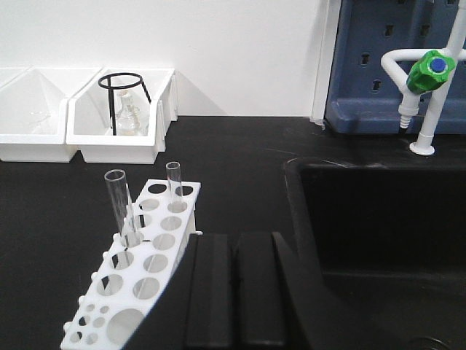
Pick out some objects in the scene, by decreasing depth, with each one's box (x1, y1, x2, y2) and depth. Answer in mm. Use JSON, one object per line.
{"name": "white plastic bin", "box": [0, 68, 100, 162], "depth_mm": 772}
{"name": "blue pegboard", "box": [325, 0, 466, 134], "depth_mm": 771}
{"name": "black sink", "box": [285, 159, 466, 350], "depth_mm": 735}
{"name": "clear glass bottle", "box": [116, 90, 141, 136], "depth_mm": 702}
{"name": "white plastic bin", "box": [66, 68, 177, 164], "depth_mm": 688}
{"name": "black ring stand", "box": [98, 72, 151, 136], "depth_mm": 642}
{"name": "white faucet", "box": [381, 0, 466, 156], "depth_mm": 486}
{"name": "glass test tube", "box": [166, 161, 187, 213], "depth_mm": 418}
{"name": "glass test tube", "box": [104, 169, 141, 247], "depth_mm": 328}
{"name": "white test tube rack", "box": [60, 179, 200, 350], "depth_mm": 326}

